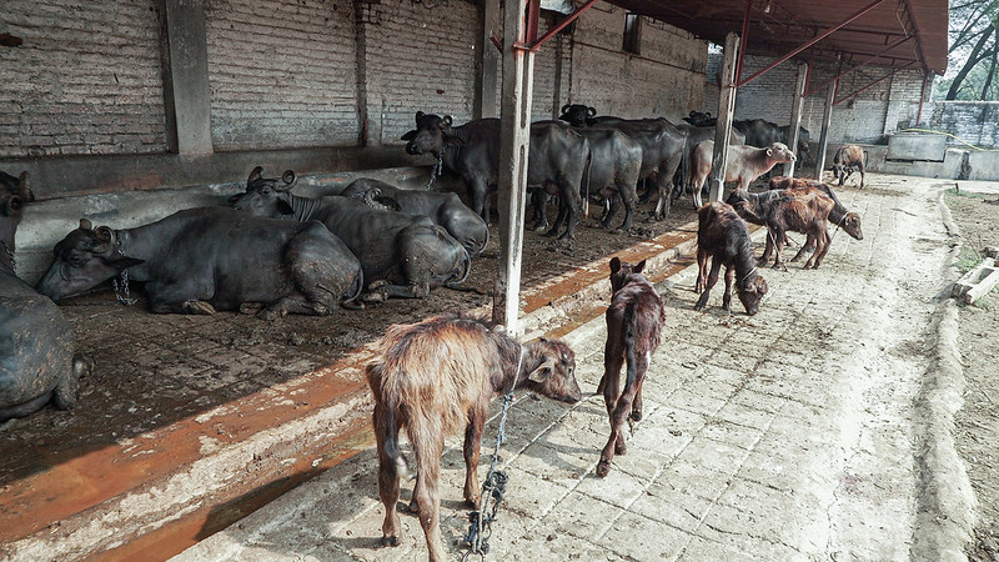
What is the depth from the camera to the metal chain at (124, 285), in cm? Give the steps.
Opposite edges: (120, 271), (133, 305)
True size parallel to the image plane ≈ 35.5 cm
Size in the image = √((133 − 120)² + (305 − 271)²) = 36 px
Focal length ≈ 650 px
Distance from the camera = focal length × true size ÷ size in the image = 650 × 35.5 ÷ 36 = 641.0 cm
